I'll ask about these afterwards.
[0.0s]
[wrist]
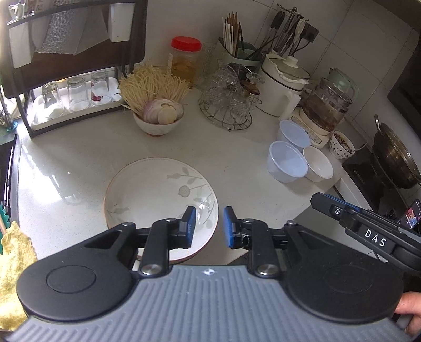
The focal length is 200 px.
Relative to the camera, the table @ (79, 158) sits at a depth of 0.350m.
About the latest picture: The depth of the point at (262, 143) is 0.554m.
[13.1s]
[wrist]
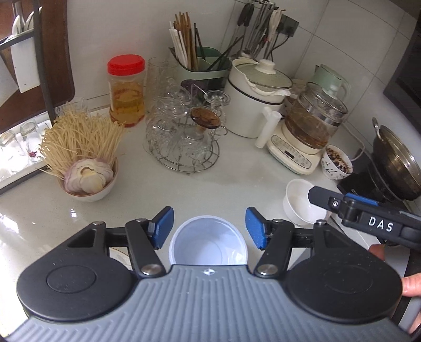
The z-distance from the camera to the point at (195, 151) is 0.378m.
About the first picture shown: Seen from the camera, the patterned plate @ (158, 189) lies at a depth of 0.357m.
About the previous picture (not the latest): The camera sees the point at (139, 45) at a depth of 0.428m.
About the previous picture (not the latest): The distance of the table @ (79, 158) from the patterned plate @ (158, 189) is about 0.190m.
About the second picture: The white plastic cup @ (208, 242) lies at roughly 0.332m from the camera.
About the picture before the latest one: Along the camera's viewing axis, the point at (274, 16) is 0.605m out.
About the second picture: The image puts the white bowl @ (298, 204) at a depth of 0.450m.
